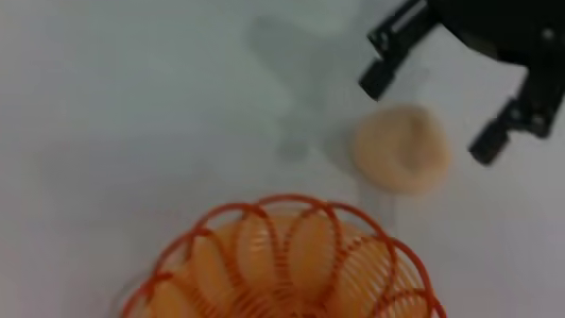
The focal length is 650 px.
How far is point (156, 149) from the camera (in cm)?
39.4
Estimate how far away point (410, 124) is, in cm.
42.1
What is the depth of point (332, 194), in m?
0.401
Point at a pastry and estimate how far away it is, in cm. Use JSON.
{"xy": [400, 148], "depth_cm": 41.5}
